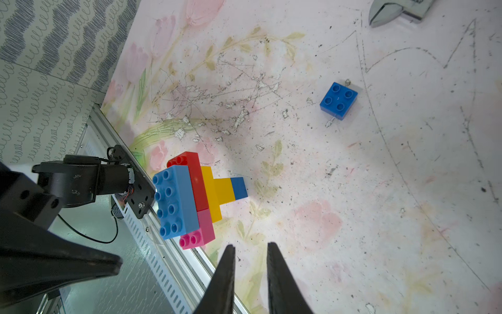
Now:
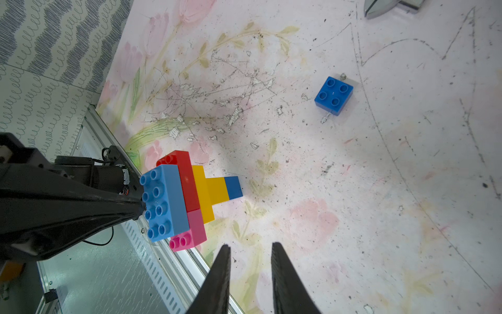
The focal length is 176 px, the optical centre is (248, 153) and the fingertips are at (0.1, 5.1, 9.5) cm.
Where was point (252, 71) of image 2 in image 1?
[258, 74]
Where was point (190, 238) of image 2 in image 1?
[200, 236]
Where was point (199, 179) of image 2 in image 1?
[207, 180]
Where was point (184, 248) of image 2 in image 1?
[194, 246]
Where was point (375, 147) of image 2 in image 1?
[378, 151]
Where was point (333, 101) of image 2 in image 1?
[338, 106]
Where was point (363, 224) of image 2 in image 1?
[365, 225]
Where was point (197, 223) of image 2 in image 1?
[206, 222]
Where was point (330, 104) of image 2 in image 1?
[335, 109]
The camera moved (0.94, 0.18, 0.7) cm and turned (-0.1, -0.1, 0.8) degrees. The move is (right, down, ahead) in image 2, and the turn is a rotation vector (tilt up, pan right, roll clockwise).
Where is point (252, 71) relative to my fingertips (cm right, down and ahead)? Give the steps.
In image 1: (258, 74)
Lens distortion: small
Without the rotation = (258, 74) rotated by (0.1, 0.1, -0.8) degrees = (257, 73)
Disparity in x = 257 - 252 = 5 px, too small to triangulate
Estimated depth ≈ 28.8 cm
Right of the camera ≈ 0.7 cm
Down from the camera ≈ -12.6 cm
From the fingertips = (right, down, depth) - fingertips = (0.7, -12.6, 28.8) - (0.1, 5.1, 9.5) = (0.6, -17.7, 19.3) cm
Between the fingers? no
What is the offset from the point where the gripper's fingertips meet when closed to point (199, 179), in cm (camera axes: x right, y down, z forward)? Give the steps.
In image 1: (207, 180)
Lens distortion: small
Without the rotation = (207, 180) rotated by (0.1, 0.1, -0.8) degrees = (208, 180)
Disparity in x = 208 - 199 = 9 px, too small to triangulate
Estimated depth ≈ 21.2 cm
Right of the camera ≈ -5.9 cm
Down from the camera ≈ 2.9 cm
From the fingertips = (right, down, depth) - fingertips = (-5.9, 2.9, 21.2) - (0.1, 5.1, 9.5) = (-6.0, -2.2, 11.7) cm
Between the fingers? no
